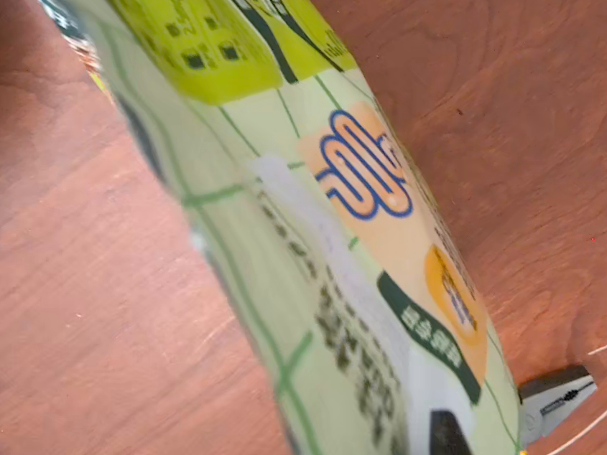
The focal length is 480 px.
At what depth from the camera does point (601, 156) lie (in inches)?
9.56

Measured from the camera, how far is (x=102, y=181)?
0.957 feet

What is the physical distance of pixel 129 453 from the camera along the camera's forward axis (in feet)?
1.043

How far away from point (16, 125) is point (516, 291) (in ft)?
0.939

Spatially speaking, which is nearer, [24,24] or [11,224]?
[24,24]

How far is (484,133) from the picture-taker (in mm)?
252

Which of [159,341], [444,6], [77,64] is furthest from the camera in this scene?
[159,341]

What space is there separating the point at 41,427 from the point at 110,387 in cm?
4.4

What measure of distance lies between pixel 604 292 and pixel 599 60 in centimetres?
12.5

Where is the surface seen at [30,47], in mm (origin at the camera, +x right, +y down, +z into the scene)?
(-140, -91, 285)

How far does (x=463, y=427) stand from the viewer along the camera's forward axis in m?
0.097

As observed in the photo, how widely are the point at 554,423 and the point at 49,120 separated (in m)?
0.315

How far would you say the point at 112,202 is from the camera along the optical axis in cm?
29.3

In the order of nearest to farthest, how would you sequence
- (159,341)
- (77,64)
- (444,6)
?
1. (444,6)
2. (77,64)
3. (159,341)

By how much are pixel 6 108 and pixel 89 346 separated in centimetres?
12.8

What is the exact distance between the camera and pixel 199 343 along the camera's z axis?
300 millimetres

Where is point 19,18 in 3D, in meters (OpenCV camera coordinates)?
(-0.145, -0.105, 0.283)

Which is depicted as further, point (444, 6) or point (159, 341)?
point (159, 341)

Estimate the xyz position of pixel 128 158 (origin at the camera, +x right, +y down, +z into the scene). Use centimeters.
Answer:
(-9.1, -3.7, 28.7)

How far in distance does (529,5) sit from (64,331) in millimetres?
308

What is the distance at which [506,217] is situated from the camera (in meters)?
0.258

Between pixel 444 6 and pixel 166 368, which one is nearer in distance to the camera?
pixel 444 6

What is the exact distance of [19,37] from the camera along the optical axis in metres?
0.285
